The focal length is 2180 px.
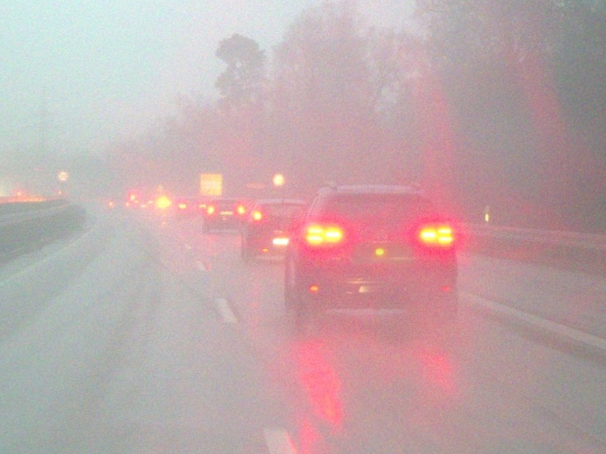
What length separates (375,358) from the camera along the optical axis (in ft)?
77.0

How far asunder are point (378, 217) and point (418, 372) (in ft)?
5.62

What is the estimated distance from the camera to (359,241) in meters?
23.5

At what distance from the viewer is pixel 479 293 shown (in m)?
23.6

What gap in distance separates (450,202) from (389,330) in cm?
151

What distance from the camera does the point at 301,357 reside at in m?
23.5

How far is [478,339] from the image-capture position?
23377 millimetres

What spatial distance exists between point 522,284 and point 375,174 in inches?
77.5

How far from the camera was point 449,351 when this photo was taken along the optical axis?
2337 centimetres

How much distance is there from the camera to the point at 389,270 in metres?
23.4

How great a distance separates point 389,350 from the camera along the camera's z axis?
921 inches

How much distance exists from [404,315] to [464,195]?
1.43m

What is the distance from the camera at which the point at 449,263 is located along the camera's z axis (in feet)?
76.9

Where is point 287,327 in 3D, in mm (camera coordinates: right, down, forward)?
(-169, 1079, 23494)

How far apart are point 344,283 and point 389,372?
1.07 metres

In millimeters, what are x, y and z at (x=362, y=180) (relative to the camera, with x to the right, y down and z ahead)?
(640, -497, 23607)

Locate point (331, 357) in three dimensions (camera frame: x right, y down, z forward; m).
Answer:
(0.30, 1.39, 23.43)

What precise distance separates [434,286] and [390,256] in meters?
0.58
